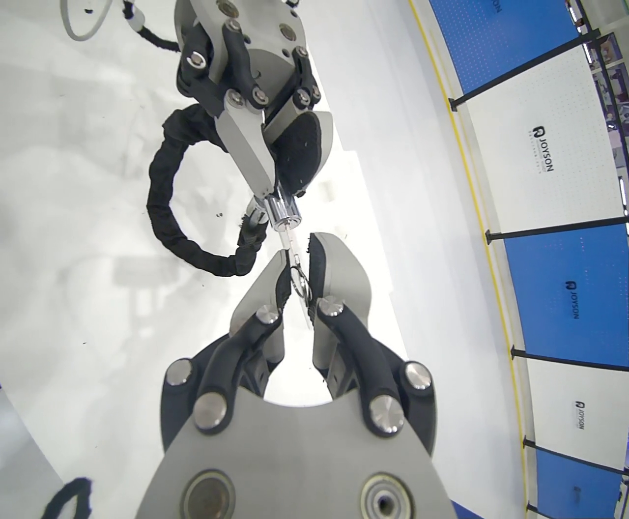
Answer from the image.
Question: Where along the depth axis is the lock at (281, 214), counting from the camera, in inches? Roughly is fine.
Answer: ~5 in

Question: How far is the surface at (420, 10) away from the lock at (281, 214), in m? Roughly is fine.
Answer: ~3.63 m

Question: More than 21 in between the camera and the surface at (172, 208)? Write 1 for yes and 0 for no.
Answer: 0

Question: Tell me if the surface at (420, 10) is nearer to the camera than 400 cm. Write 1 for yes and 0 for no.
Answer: 1

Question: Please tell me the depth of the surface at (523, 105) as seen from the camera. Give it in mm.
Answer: ~2087 mm

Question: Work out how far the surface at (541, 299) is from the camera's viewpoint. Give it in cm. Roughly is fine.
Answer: ~243 cm

